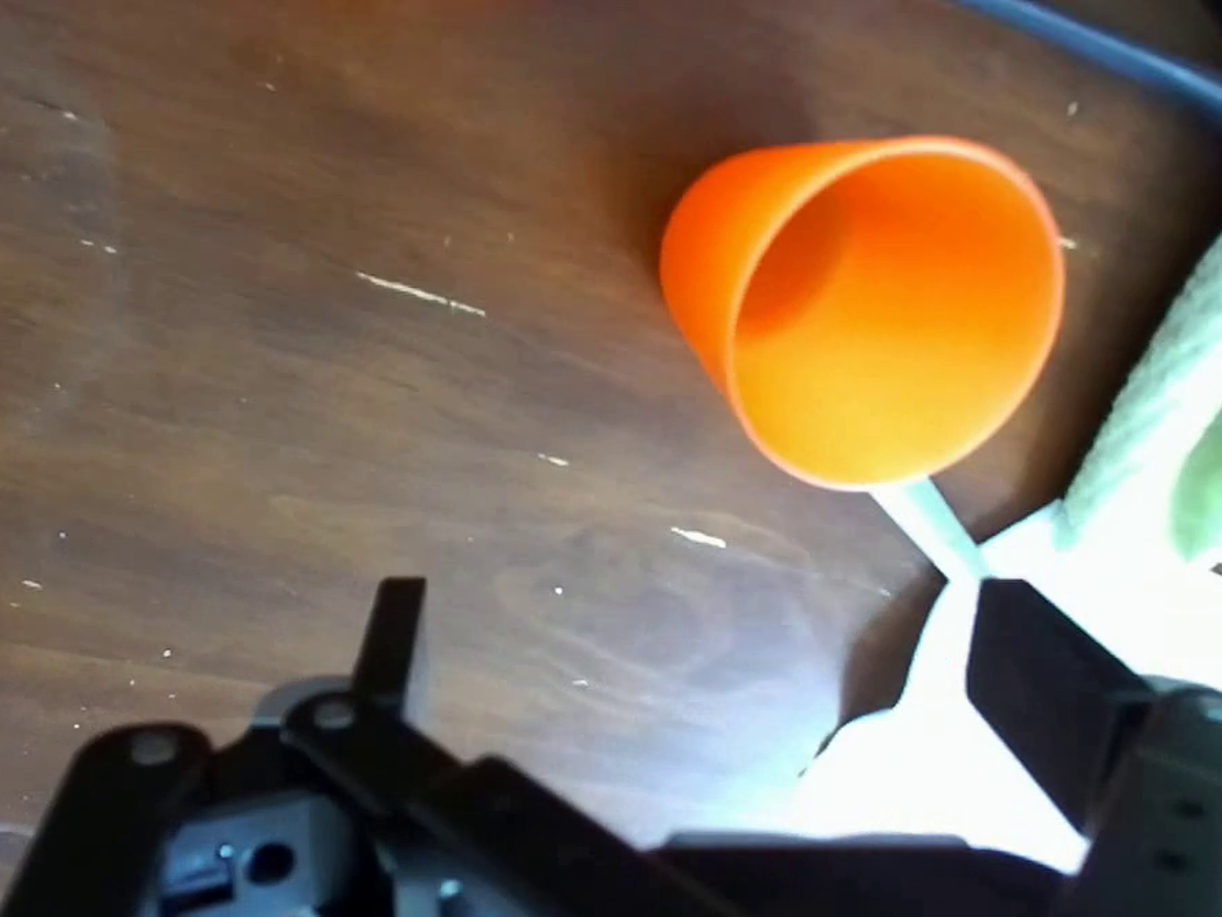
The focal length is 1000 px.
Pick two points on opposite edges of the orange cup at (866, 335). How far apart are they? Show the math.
True span ~ 8.4 cm
Edge pixels: (849, 141), (881, 487)
Apparent span = sqrt((881 - 849)**2 + (487 - 141)**2) = 347 px
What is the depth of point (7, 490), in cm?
28.4
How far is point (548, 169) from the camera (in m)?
0.272
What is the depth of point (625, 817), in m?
0.375
